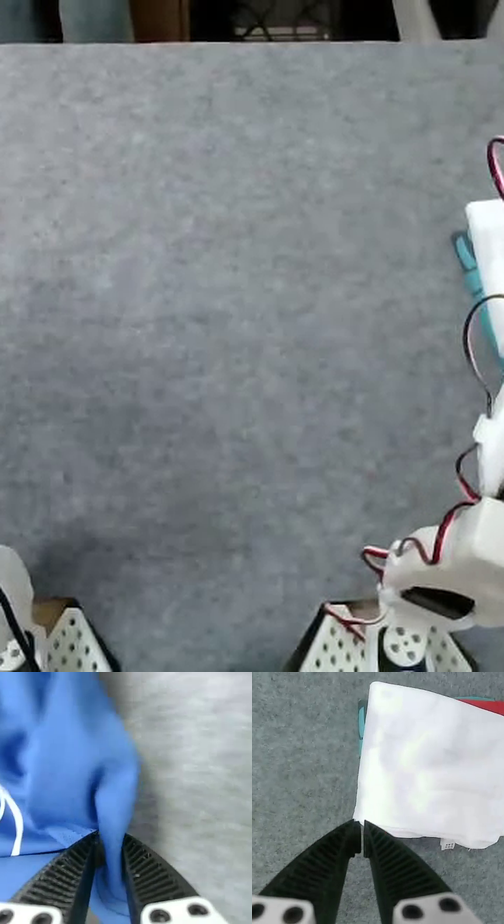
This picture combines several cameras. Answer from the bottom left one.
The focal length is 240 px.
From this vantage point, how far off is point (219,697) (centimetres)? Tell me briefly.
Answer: The camera is separated from point (219,697) by 14.2 cm.
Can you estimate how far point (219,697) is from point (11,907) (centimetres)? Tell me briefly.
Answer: In the real scene, point (11,907) and point (219,697) are separated by 14.7 cm, point to point.
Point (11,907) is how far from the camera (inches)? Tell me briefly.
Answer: Measured from the camera, point (11,907) is 2.8 in away.
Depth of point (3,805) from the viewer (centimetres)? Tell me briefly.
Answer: Point (3,805) is at a depth of 15.4 cm.
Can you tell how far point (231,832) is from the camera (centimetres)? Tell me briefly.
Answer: From the lens, point (231,832) is about 14.9 cm away.
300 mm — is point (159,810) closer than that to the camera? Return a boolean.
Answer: true
